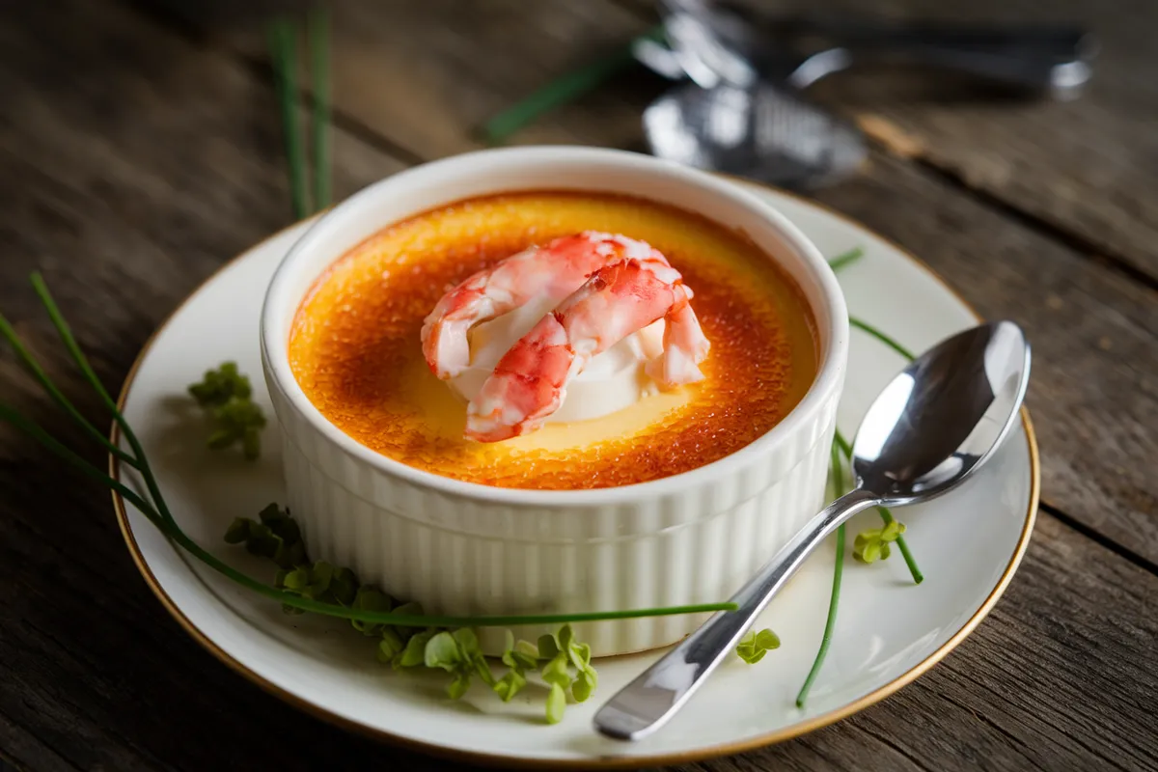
### Please tell me the depth of the metal spoon at pixel x=886, y=475 as seen from the camera. [centimetres]
35.6 cm.

### Looking at the white ramekin at pixel x=552, y=527, how wide is it? [centimetres]
9.2 cm.

### Report the depth value at the ramekin rim at pixel x=565, y=497. [centimetres]
31.0 cm.

